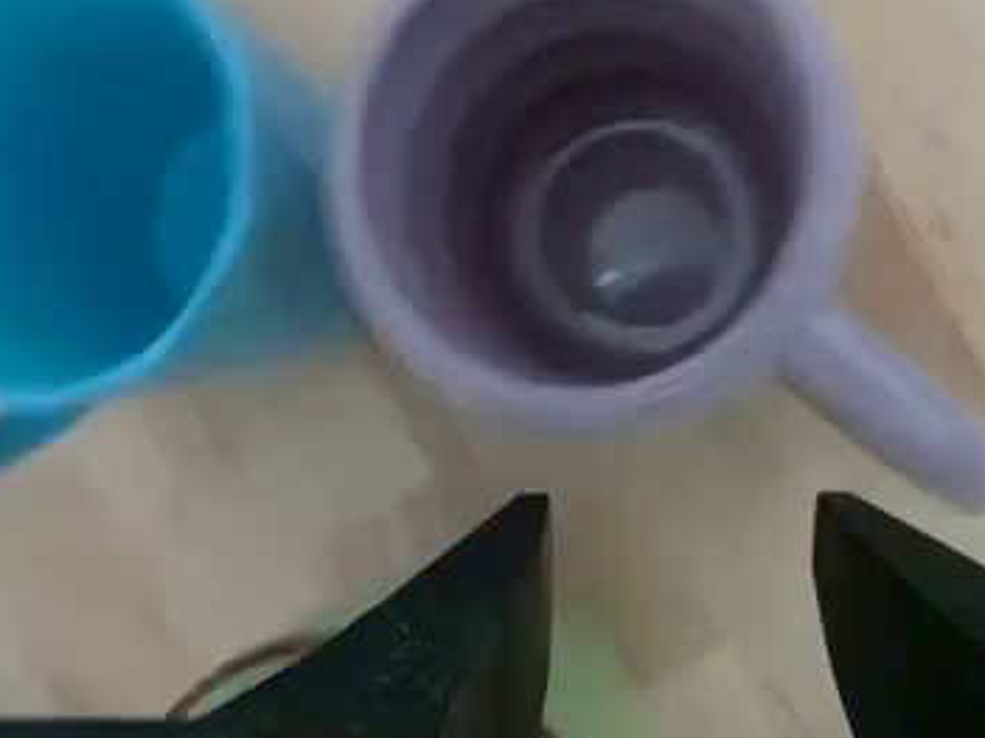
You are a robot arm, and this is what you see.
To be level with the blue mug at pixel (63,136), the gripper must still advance 122 mm.
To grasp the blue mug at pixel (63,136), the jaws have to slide left.
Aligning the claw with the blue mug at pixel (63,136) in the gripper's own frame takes 139 mm to the left and 33 mm up.
